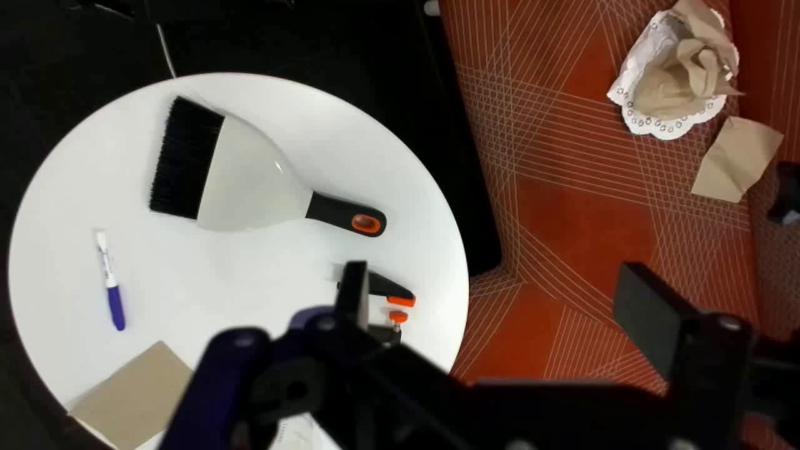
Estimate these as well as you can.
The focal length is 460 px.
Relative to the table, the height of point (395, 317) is 17 millimeters.
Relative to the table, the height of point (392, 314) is 17 millimeters.
